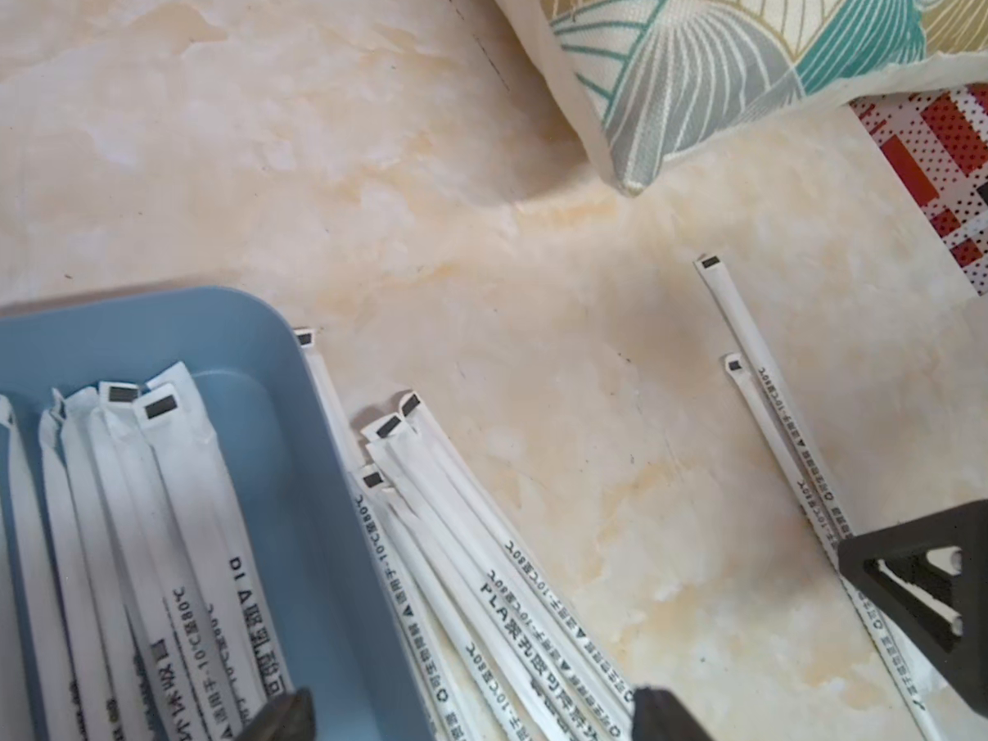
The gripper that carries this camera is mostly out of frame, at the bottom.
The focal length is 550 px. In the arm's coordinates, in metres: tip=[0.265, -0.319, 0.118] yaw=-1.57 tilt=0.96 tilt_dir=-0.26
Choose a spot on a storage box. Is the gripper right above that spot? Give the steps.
Storage box: at (321, 570)
Where the gripper would land: (361, 707)
Offset right in the picture ≈ -0.017 m
Offset up in the picture ≈ 0.039 m
Picture right, in the arm's axes = (cos(yaw), sin(yaw)) = (cos(-1.57), sin(-1.57)) = (0.001, -1.000)
Picture up, in the arm's axes = (-sin(yaw), cos(yaw)) = (1.000, 0.001)
Move = offset right × picture right + offset up × picture up = -0.017 × (0.001, -1.000) + 0.039 × (1.000, 0.001) = (0.039, 0.017) m
Target = tip + move = (0.265, -0.319) + (0.039, 0.017) = (0.304, -0.302) m
Distance to move = √(0.039² + 0.017²) = 0.043 m
Lined up (within 0.02 m)? 0.043 ≥ 0.02, so no
